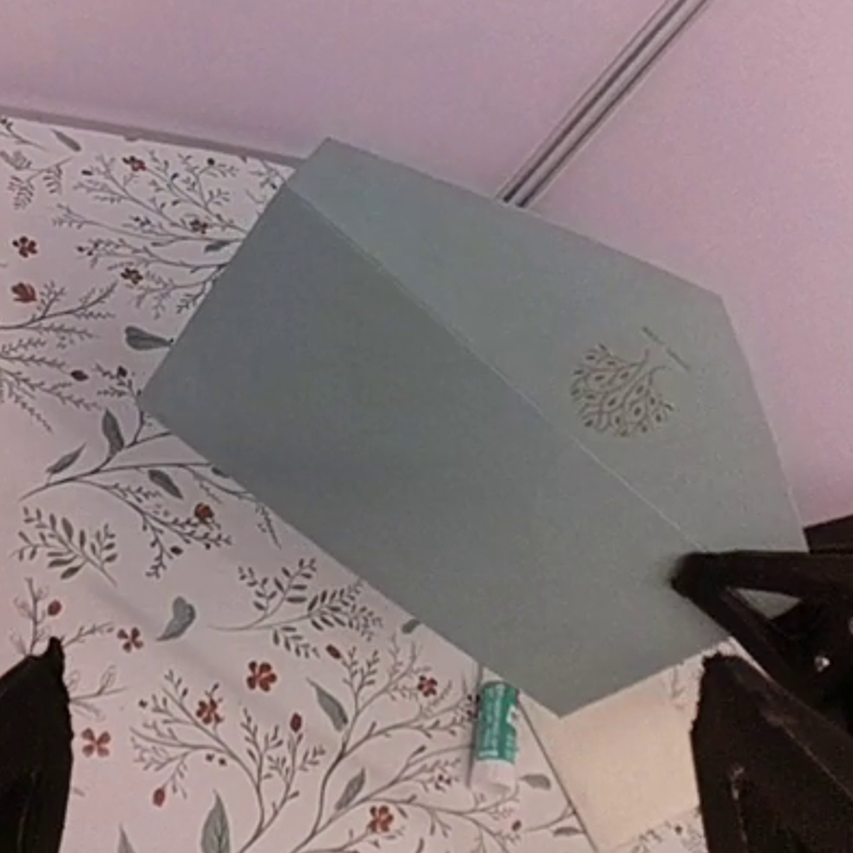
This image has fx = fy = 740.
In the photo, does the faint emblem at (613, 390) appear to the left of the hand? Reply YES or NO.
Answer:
NO
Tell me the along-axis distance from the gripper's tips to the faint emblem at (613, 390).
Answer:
Ignoring sideways offset, the faint emblem at (613, 390) is ahead of the fingertips along the gripper's pointing direction by 4.3 inches.
